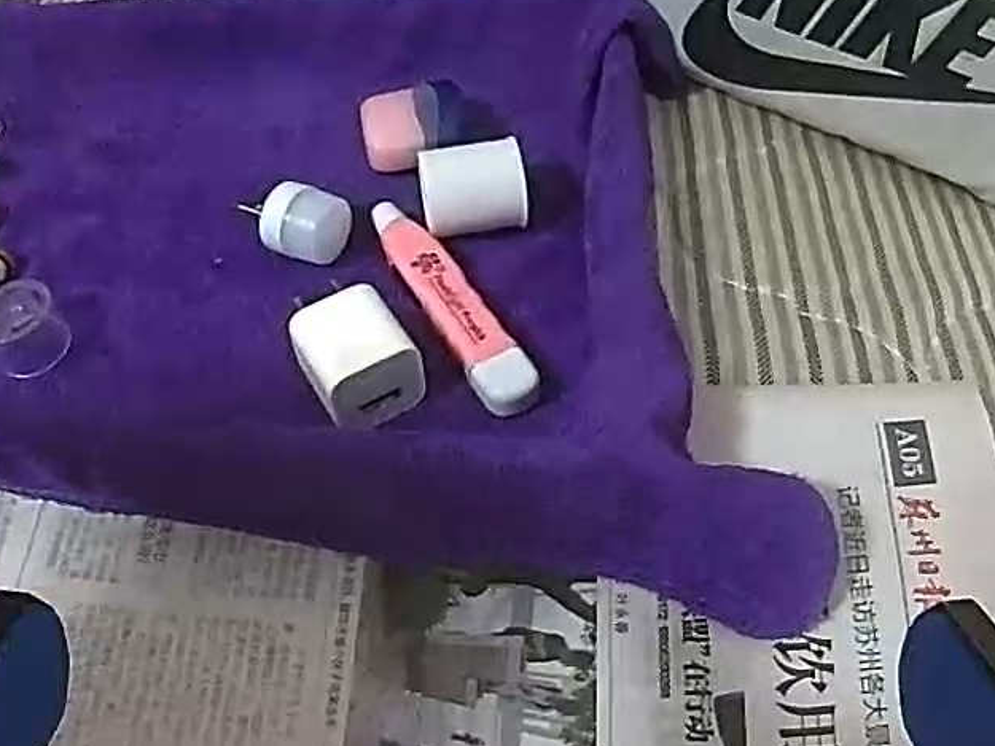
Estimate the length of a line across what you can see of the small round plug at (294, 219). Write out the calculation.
True size ≈ 3.1 cm
Edges: (257, 206), (348, 240)
Apparent size = √((348 − 257)² + (240 − 206)²) = 97 px
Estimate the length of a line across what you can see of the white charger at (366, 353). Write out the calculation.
True size ≈ 2.9 cm
Edges: (308, 383), (406, 334)
Apparent size = √((406 − 308)² + (383 − 334)²) = 110 px
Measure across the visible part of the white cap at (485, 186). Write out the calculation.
True size ≈ 3.2 cm
Edges: (421, 196), (525, 181)
Apparent size = √((525 − 421)² + (196 − 181)²) = 105 px
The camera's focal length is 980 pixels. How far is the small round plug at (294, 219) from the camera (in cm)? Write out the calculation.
Depth = focal length × true size ÷ apparent size = 980 × 3.1 ÷ 97 = 31.3 cm
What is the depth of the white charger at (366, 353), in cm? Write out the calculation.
Depth = focal length × true size ÷ apparent size = 980 × 2.9 ÷ 110 = 25.8 cm
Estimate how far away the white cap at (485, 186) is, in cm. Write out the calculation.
Depth = focal length × true size ÷ apparent size = 980 × 3.2 ÷ 105 = 29.9 cm
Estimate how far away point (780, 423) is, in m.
0.266
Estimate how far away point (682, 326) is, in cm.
29.6
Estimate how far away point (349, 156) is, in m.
0.343
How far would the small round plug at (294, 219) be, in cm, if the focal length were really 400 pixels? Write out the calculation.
Depth = focal length × true size ÷ apparent size = 400 × 3.1 ÷ 97 = 12.8 cm
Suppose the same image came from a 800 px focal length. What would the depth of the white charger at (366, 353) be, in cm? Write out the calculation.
Depth = focal length × true size ÷ apparent size = 800 × 2.9 ÷ 110 = 21.1 cm
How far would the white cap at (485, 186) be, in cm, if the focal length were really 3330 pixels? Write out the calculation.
Depth = focal length × true size ÷ apparent size = 3330 × 3.2 ÷ 105 = 101.5 cm
